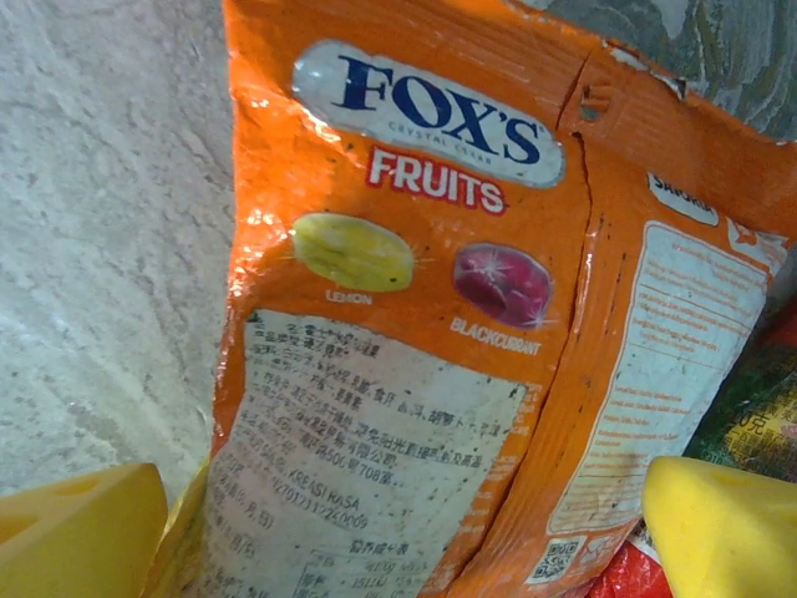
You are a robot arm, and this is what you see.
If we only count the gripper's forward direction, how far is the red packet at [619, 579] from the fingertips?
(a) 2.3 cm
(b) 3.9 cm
(a)
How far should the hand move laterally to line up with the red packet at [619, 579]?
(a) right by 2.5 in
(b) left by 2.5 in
(a)
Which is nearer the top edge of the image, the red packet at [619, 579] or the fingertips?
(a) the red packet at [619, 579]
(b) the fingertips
(b)
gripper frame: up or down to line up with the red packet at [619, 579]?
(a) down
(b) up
(a)
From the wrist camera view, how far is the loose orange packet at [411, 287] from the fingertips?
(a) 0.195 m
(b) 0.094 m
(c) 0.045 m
(c)
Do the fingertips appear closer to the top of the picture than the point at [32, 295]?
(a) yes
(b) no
(b)
